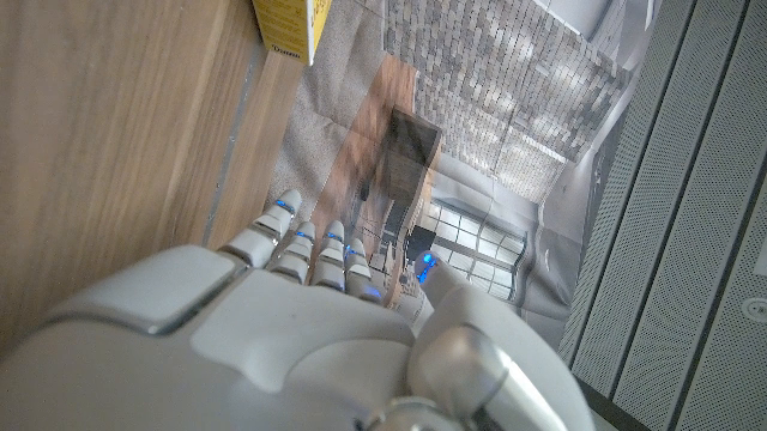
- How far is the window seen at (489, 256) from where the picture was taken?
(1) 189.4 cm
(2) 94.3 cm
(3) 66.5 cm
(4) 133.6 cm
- (3)
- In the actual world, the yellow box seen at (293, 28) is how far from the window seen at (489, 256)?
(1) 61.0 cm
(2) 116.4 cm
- (1)
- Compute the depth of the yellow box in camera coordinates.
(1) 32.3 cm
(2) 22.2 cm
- (2)
